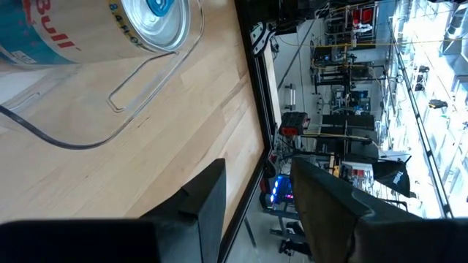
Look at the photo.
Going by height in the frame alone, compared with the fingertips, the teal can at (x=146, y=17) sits higher.
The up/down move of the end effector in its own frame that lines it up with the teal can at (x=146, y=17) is 7 cm up.
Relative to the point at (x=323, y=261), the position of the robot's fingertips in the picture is higher.
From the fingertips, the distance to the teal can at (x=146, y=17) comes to 10 cm.
